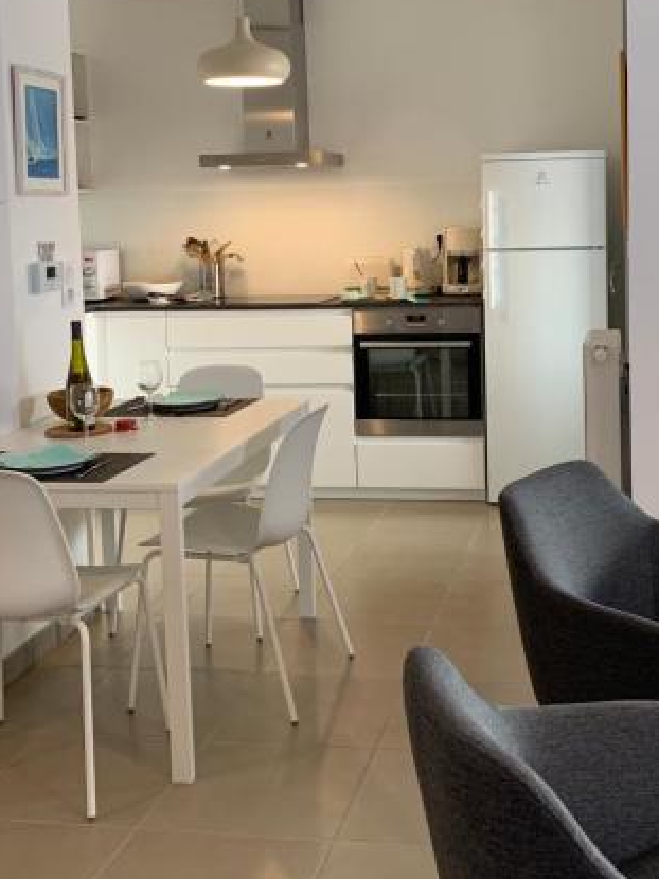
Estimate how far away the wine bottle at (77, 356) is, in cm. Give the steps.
Endpoints: (72, 320), (83, 385)
Physical size ≈ 19.8 cm
Size in pixels = √((83 - 72)² + (385 - 320)²) = 66 px
Focal length ≈ 1320 px
Depth = focal length × physical size / size in pixels = 1320 × 19.8 / 66 = 396.0 cm
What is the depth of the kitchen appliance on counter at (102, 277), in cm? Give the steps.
Endpoints: (101, 246), (101, 301)
Physical size ≈ 28.4 cm
Size in pixels = 301 - 246 = 55 px
Depth = focal length × physical size / size in pixels = 1320 × 28.4 / 55 = 681.6 cm
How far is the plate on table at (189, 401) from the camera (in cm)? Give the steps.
Endpoints: (151, 401), (227, 401)
Physical size ≈ 24.6 cm
Size in pixels = 227 - 151 = 76 px
Depth = focal length × physical size / size in pixels = 1320 × 24.6 / 76 = 427.3 cm
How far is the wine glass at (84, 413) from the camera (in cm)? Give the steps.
Endpoints: (83, 382), (83, 437)
Physical size ≈ 16.4 cm
Size in pixels = 437 - 382 = 55 px
Depth = focal length × physical size / size in pixels = 1320 × 16.4 / 55 = 393.6 cm
